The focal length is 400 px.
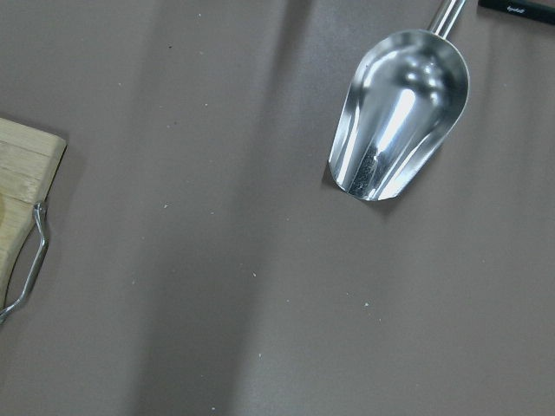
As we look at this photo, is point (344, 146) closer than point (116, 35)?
Yes

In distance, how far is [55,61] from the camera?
1.270ft

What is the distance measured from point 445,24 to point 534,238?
0.209 m

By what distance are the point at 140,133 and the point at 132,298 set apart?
152 mm

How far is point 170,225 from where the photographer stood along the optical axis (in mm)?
368

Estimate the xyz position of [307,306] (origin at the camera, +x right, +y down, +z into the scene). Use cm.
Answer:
(2.6, 8.9, 35.9)

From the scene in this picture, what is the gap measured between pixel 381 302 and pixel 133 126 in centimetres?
28.1

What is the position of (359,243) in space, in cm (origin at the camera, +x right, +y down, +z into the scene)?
(7.4, 3.3, 36.6)

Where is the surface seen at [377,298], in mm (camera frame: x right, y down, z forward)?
(89, 82, 360)

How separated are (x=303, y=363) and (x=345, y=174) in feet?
0.562

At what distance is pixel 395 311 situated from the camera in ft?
1.175

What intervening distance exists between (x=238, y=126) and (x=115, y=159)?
0.389ft

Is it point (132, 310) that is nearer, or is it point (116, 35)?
point (132, 310)

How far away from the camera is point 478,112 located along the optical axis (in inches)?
14.97

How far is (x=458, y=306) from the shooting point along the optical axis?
0.358 metres

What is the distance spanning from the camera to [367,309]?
0.358 m

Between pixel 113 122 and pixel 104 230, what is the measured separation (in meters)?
0.103

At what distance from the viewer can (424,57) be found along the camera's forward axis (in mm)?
349

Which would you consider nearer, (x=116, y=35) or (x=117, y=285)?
(x=117, y=285)

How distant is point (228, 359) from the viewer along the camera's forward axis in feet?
1.159

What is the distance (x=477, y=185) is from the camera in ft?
1.220
